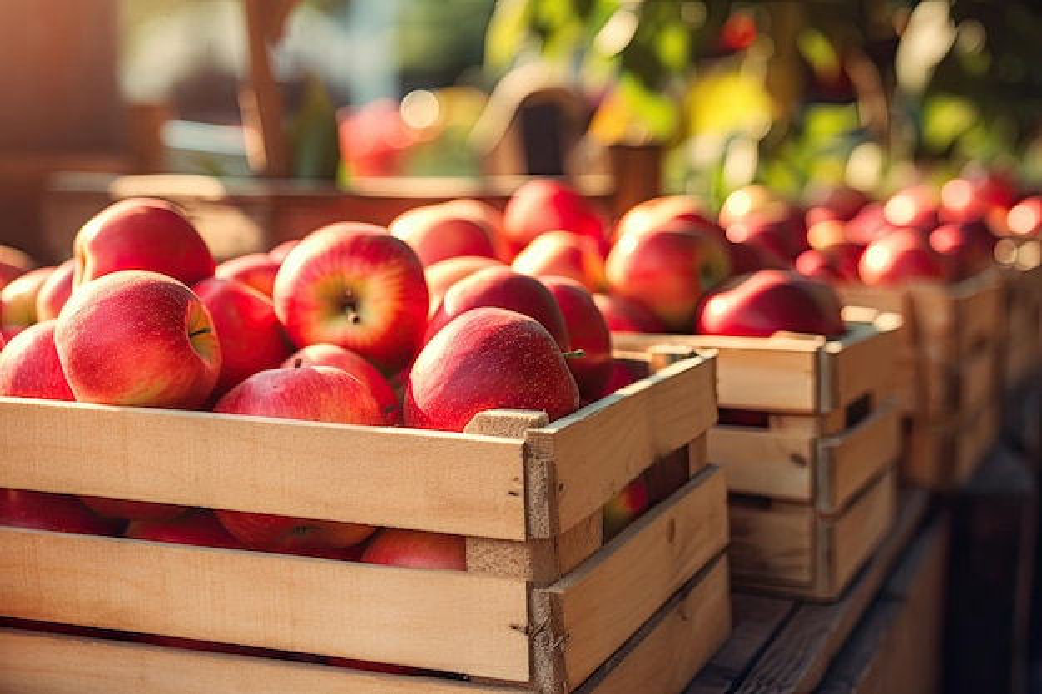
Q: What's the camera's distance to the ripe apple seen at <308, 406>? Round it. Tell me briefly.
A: 37 inches from the camera.
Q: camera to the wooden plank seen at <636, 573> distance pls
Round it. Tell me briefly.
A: Roughly 39 inches.
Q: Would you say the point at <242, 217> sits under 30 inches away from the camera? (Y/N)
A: N
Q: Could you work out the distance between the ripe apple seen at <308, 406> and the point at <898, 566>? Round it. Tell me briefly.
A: approx 23 inches
